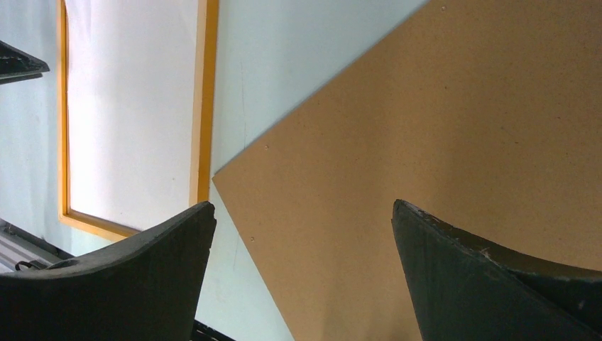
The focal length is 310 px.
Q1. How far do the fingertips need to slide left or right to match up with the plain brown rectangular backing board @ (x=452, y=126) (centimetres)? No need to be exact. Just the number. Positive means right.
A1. +13

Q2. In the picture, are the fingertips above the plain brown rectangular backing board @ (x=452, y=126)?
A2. no

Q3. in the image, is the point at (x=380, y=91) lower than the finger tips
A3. no

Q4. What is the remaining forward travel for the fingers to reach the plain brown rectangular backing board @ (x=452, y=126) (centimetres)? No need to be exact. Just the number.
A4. 12

